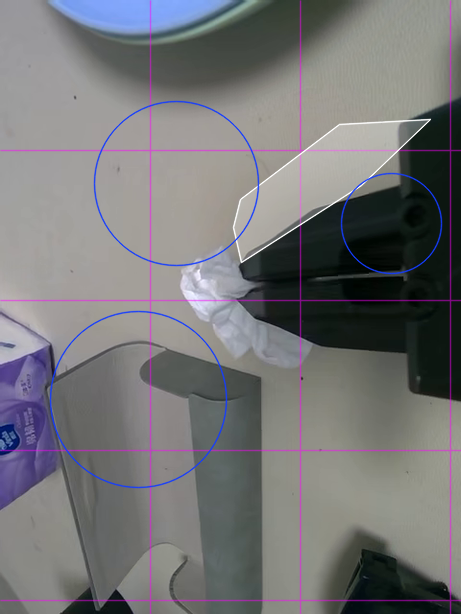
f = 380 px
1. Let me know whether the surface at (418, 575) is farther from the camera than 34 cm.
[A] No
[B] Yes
A
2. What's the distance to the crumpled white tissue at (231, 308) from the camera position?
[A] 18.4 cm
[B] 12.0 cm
B
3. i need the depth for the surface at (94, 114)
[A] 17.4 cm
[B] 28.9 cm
A
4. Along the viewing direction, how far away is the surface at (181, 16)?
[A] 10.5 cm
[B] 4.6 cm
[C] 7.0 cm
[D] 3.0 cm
A
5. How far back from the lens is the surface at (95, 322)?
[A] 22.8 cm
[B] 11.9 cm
A
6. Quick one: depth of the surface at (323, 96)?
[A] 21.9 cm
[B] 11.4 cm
B
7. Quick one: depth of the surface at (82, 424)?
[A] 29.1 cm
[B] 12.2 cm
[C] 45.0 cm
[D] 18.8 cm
D
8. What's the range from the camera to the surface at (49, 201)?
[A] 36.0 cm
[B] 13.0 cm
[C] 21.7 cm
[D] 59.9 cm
C
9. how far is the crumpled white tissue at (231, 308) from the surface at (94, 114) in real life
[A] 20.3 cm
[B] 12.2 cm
B
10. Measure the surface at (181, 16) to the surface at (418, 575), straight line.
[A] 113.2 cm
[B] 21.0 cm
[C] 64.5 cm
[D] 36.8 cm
B
